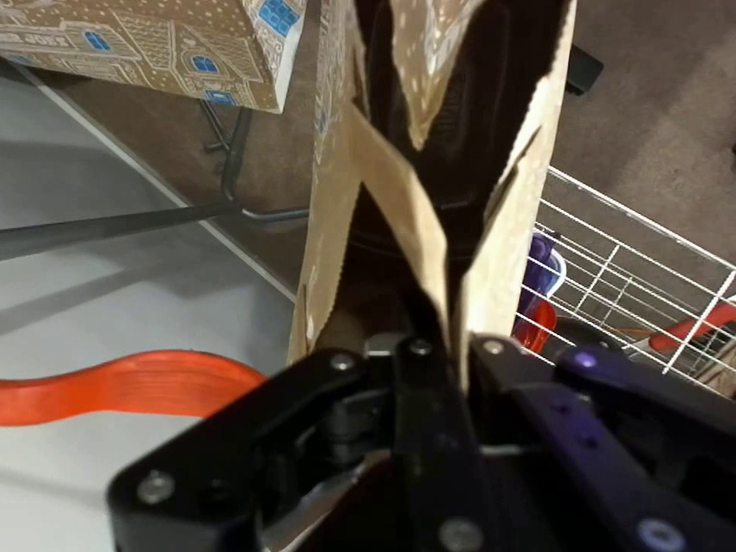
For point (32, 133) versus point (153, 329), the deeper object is point (32, 133).
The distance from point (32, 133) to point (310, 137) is 2.3 ft.
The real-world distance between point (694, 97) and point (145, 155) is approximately 5.0 ft.
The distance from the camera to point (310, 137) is 5.2 ft.
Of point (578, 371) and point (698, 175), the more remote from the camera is point (698, 175).
